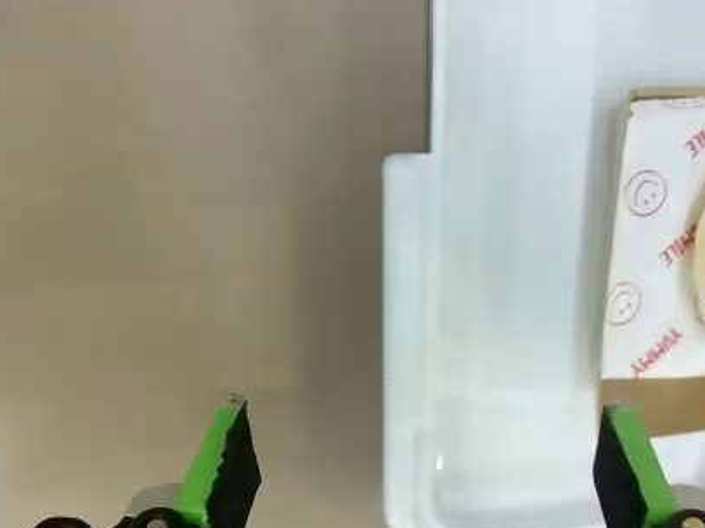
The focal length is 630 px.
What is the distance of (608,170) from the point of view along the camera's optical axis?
0.708 ft

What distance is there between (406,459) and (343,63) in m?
0.149

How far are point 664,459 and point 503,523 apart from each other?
8.1 centimetres

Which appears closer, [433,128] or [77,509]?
[433,128]

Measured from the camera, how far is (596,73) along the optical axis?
204 mm

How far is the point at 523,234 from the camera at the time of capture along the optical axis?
0.731 feet

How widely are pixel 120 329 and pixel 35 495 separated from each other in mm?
114

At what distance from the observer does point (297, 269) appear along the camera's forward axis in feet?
0.771

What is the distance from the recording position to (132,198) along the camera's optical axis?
0.226 metres

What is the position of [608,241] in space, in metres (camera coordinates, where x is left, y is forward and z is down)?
(-0.097, 0.224, -0.008)

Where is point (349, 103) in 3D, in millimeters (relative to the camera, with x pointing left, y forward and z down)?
(2, 215, -56)

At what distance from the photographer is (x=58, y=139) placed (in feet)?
0.716

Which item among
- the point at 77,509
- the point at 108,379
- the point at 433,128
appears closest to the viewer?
the point at 433,128

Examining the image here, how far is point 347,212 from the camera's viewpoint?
228 mm

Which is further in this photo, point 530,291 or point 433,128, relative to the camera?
point 530,291

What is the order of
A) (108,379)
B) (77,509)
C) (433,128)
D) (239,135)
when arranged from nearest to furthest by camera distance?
(433,128), (239,135), (108,379), (77,509)

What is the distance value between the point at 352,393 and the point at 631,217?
13.1cm

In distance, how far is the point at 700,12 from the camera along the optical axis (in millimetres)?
196

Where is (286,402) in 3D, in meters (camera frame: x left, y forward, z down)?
(0.027, 0.254, 0.057)

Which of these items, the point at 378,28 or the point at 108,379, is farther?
the point at 108,379

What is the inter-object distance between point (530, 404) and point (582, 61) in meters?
0.137

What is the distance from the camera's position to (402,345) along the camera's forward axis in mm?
219

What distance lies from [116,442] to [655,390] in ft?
0.770
